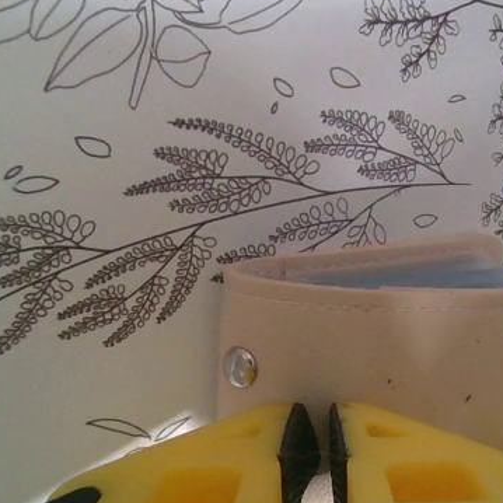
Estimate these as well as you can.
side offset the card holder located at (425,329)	Right: 19 millimetres
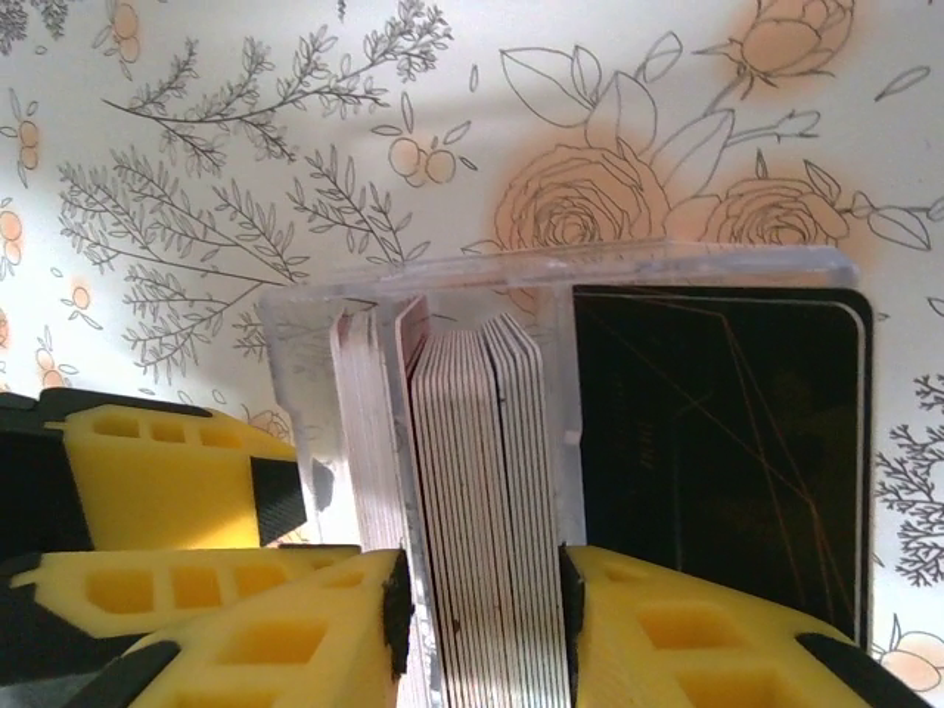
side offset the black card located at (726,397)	Right: 34 millimetres
